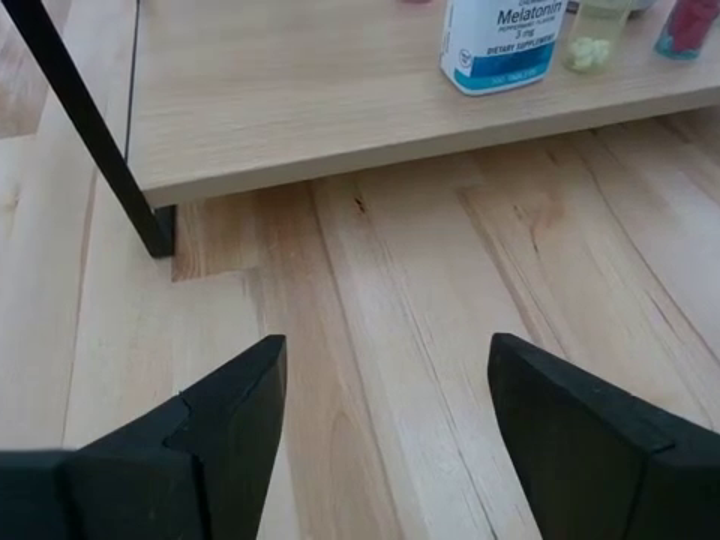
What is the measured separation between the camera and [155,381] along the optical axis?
0.208 m

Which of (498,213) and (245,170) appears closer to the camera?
(245,170)

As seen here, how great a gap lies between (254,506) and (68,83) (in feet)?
0.535

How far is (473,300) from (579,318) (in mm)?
48

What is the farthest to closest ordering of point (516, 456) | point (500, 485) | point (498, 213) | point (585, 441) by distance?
1. point (498, 213)
2. point (500, 485)
3. point (516, 456)
4. point (585, 441)

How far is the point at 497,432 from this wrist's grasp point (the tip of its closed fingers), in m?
0.105

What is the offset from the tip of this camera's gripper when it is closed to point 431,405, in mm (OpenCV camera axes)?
(20, 36, 90)

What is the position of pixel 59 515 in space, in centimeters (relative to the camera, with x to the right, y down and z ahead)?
(-2.4, 1.9, 3.8)

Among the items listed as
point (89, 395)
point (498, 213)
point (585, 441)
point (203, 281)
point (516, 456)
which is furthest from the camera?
point (498, 213)

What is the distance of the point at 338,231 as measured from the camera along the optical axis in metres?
0.258

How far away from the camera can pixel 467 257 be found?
0.246 metres

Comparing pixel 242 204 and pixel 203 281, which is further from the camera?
pixel 242 204

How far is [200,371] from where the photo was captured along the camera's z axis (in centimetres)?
21.1

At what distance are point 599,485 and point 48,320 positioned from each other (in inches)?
9.47

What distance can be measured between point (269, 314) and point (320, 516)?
9.0 centimetres

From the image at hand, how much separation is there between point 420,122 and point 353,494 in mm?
168

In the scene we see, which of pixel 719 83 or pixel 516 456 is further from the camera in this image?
pixel 719 83

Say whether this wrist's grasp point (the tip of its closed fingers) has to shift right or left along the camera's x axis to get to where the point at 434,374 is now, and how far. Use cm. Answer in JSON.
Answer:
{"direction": "right", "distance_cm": 2.3}

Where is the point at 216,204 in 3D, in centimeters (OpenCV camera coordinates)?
(-7.9, -3.6, 27.2)

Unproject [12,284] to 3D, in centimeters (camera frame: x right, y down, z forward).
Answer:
(-17.4, 0.7, 24.0)

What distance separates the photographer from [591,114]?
245 millimetres

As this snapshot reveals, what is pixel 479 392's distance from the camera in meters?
0.203

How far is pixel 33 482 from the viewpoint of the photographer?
0.036 metres

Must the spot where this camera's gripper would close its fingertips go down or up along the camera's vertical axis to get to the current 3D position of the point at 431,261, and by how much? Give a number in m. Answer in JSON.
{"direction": "up", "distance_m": 0.023}

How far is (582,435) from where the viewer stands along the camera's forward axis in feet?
0.234

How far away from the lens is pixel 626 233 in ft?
0.831

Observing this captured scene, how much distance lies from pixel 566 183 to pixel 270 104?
166 millimetres
